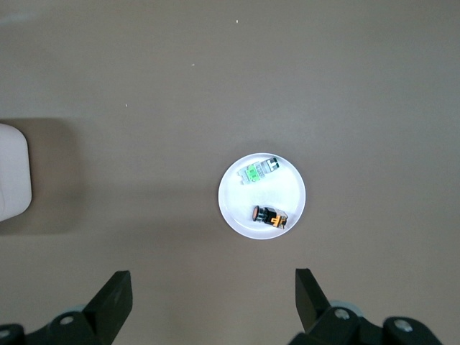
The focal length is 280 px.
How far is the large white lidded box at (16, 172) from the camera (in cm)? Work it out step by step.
True span ~ 18.2 cm
Opposite edges: (16, 129), (16, 215)
Span in the image = 215 - 129 = 86 px
Distance from the camera = focal length * true span / span in the image = 280 * 18.2 / 86 = 59.3 cm
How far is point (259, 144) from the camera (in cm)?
59.8
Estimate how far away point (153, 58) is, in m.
0.59
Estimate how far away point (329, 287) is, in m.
0.62
